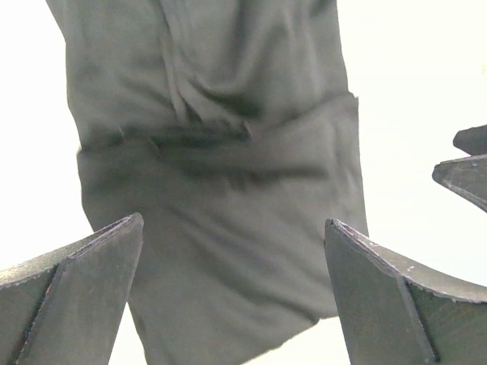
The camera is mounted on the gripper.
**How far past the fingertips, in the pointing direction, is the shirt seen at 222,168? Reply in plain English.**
About 90 mm along the axis.

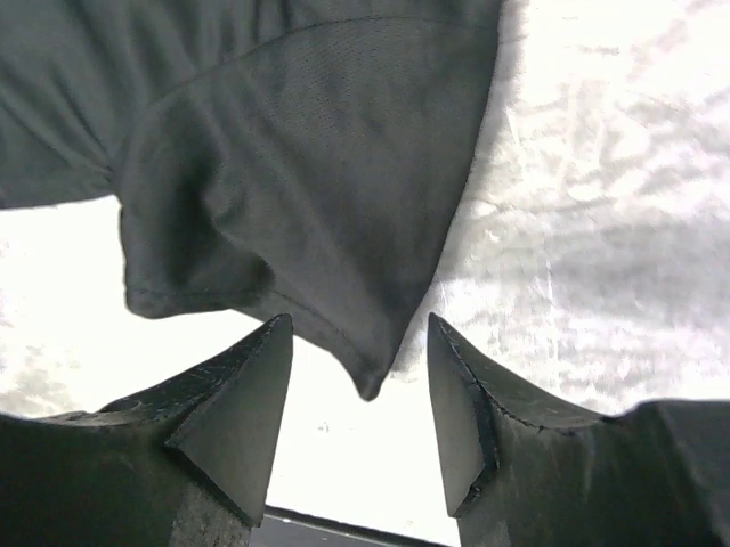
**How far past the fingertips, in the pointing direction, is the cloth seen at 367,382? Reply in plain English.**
About 11 mm along the axis.

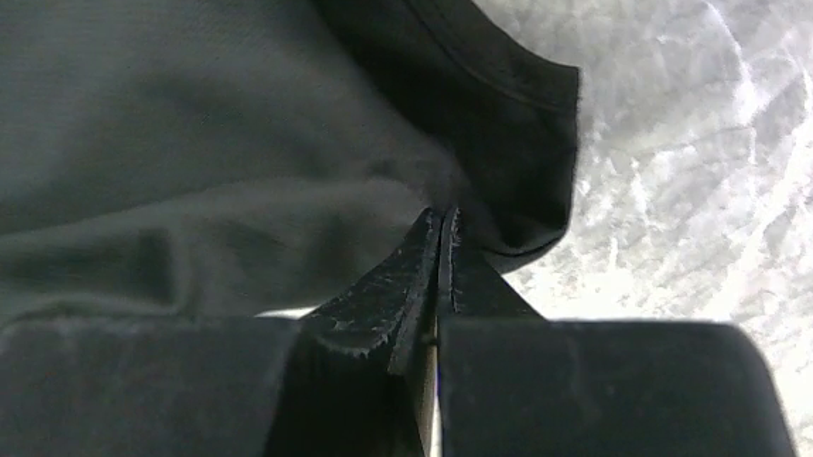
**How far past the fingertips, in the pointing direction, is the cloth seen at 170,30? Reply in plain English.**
About 37 mm along the axis.

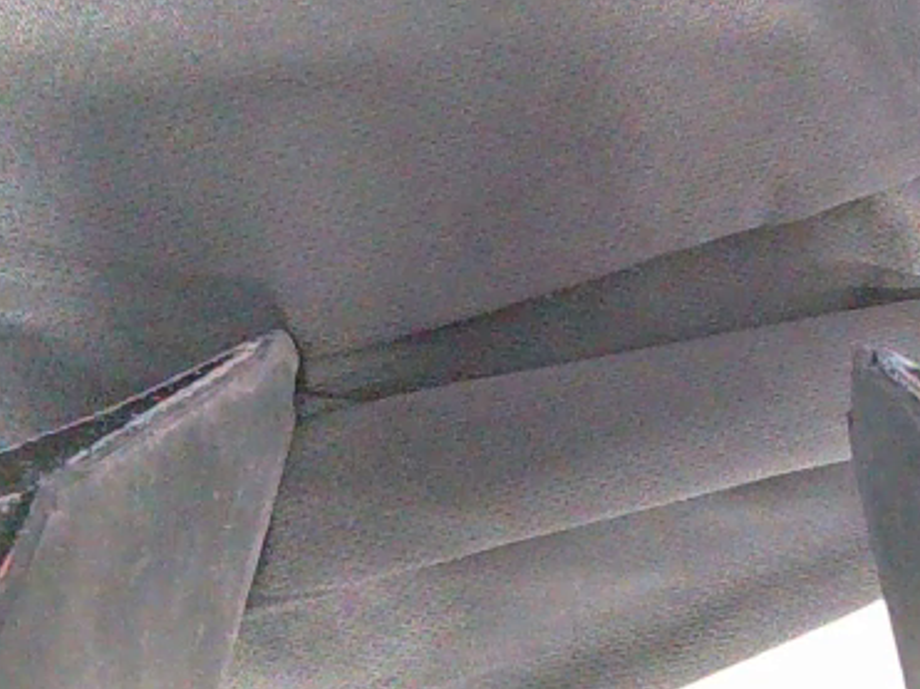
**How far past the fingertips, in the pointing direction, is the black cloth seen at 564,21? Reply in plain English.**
About 39 mm along the axis.

